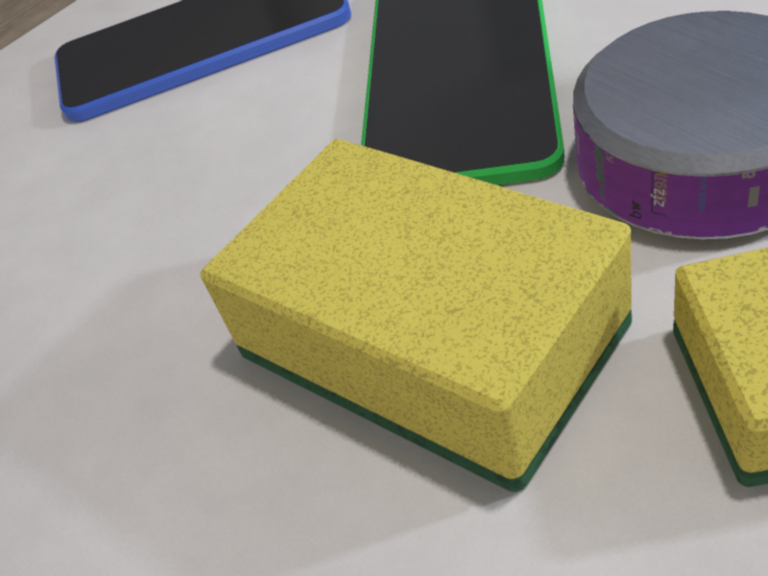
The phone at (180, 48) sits 42 centimetres from the camera.
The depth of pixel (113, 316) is 32 centimetres.
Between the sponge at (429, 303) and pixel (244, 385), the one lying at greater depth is pixel (244, 385).
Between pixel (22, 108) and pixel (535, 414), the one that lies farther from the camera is pixel (22, 108).
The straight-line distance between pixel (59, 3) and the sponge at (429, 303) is 246 centimetres.
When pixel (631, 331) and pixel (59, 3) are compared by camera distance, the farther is pixel (59, 3).
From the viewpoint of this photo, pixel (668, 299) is 27 centimetres away.
